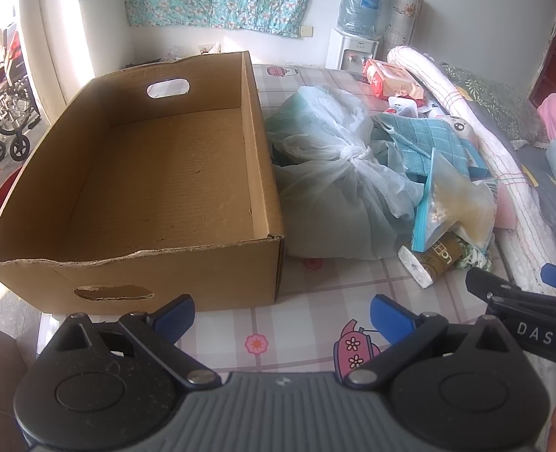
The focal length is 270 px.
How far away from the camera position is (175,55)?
1537mm

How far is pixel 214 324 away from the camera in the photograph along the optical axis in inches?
9.81

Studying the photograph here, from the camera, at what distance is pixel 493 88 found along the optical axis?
0.499m

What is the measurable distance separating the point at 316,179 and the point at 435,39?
2150 mm

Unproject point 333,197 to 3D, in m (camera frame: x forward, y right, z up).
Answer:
(0.255, 0.052, 0.027)

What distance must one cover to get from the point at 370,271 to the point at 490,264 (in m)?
0.169

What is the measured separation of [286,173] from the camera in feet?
0.864

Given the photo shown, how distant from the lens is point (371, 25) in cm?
131.5

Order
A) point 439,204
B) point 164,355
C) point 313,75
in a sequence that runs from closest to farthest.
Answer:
1. point 164,355
2. point 439,204
3. point 313,75

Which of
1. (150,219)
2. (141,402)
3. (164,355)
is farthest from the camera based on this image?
(150,219)

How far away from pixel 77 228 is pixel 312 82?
1.835ft

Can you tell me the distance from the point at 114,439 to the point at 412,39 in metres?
2.150

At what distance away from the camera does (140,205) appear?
0.325m

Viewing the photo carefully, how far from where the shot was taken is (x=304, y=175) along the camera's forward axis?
0.842 feet

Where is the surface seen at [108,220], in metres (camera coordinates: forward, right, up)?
(0.308, -0.221, 0.008)

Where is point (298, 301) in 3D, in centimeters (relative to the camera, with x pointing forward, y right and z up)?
(26.7, 2.0, -7.6)

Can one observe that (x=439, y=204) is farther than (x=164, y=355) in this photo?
Yes

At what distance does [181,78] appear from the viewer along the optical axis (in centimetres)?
39.7

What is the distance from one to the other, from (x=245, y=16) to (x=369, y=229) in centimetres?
183.4

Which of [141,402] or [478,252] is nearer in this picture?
[141,402]

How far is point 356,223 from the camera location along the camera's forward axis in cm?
26.5

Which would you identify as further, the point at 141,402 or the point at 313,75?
the point at 313,75

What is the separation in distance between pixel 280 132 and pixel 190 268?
0.196 meters
